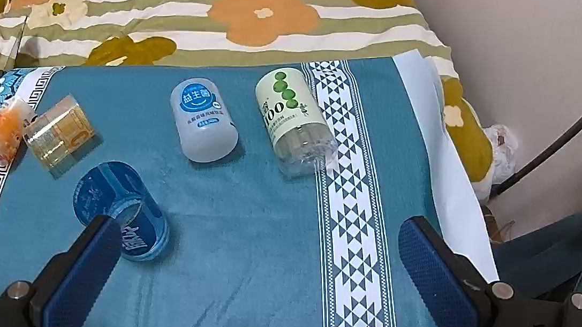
**Question:** Which way should someone move the blue cup so it appears centred left-to-right in the photo, with the camera unchanged?
**Answer:** right

**Question:** Is the white bottle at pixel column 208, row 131 narrow enough to fit in the gripper, which opens to 0.9 in?
**Answer:** no

**Question:** Horizontally in the image, is the teal cloth at pixel column 225, row 314 on the left or the right of the blue cup?
**Answer:** right

**Question:** The white bottle: which way does the blue cup have to move to get there, right or left?
**Answer:** right

